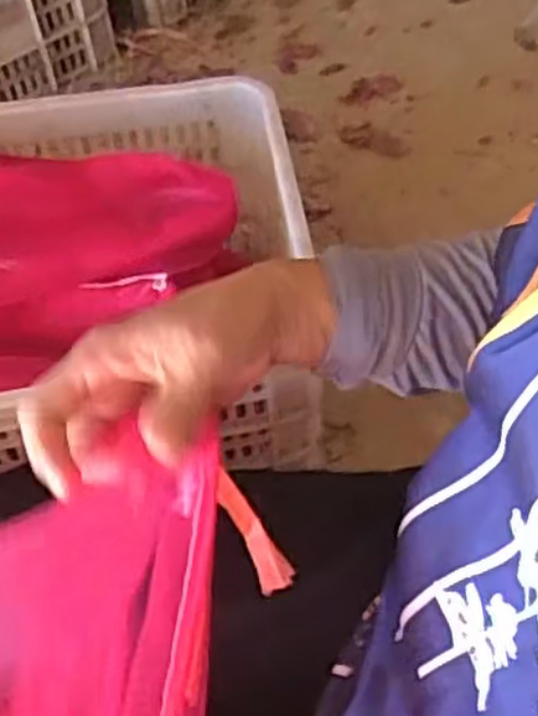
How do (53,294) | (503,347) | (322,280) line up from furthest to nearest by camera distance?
(53,294)
(322,280)
(503,347)

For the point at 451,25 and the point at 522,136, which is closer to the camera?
the point at 522,136

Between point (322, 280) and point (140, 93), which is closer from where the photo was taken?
point (322, 280)

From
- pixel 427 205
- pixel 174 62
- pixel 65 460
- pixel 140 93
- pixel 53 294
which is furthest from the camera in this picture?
pixel 174 62

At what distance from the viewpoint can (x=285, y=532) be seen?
51.2 centimetres

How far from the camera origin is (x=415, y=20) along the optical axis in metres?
1.365

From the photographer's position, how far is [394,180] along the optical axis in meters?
1.198

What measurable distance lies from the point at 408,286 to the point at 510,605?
0.692 feet

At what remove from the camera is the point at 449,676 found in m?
0.347

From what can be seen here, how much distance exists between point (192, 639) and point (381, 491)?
195mm

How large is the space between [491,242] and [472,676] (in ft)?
0.816

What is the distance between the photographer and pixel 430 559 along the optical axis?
373mm

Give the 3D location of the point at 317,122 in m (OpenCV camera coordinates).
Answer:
(0.070, -0.338, 1.254)

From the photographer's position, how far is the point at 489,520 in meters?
0.341

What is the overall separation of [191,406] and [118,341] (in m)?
0.051

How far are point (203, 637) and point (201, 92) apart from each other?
0.644m

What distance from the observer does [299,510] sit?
53.4cm

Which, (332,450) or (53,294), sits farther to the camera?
(332,450)

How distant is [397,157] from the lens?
3.998ft

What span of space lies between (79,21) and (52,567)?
3.288ft

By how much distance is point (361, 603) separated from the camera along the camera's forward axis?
509 millimetres

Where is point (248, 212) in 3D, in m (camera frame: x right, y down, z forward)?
(-0.023, -0.167, 1.015)

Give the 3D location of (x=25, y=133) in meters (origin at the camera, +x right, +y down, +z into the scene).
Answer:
(-0.242, -0.226, 0.904)
